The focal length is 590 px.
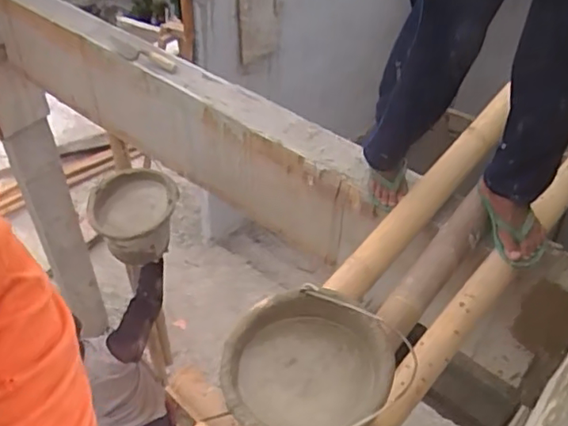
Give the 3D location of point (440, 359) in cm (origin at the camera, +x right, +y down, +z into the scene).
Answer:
(30.9, 29.1, 116.7)

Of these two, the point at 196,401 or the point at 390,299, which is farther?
the point at 390,299

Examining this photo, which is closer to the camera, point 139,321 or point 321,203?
point 321,203

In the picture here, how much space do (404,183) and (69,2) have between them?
1427mm

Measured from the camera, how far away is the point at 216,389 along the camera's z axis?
1.12 meters

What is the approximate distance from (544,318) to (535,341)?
0.218 ft

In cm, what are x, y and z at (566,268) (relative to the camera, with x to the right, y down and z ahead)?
(63.4, 12.5, 132.4)

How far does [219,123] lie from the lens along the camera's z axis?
170.4cm

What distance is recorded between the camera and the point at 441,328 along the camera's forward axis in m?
1.19

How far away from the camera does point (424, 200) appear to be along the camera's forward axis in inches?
58.14

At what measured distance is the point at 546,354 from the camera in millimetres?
1392

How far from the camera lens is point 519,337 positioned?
142.8 cm

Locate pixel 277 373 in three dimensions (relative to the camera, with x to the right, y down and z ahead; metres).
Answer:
(-0.011, 0.280, 1.029)

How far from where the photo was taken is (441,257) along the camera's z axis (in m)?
1.34

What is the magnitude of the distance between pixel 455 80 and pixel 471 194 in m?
0.35

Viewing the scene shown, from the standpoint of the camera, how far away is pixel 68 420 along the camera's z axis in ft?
0.99

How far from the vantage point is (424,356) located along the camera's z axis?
116.6cm

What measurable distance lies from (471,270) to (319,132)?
58.0 centimetres

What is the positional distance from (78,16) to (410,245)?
141.4 centimetres

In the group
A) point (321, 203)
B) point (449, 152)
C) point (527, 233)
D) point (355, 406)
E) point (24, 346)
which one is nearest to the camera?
point (24, 346)

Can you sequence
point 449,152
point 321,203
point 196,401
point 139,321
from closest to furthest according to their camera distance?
1. point 196,401
2. point 449,152
3. point 321,203
4. point 139,321

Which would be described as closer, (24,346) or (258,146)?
(24,346)

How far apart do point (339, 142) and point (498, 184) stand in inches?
18.56
